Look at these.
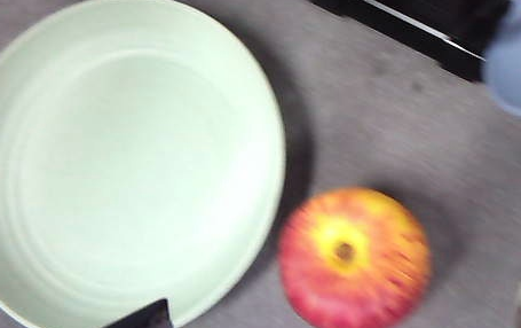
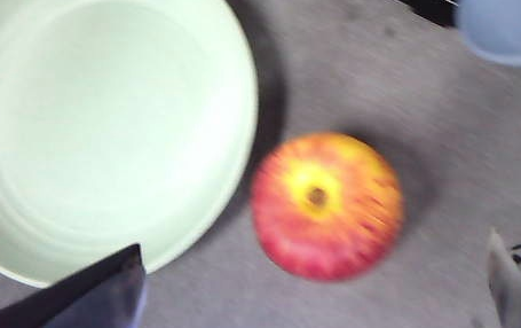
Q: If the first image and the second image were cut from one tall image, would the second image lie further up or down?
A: down
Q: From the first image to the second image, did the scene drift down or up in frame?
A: up
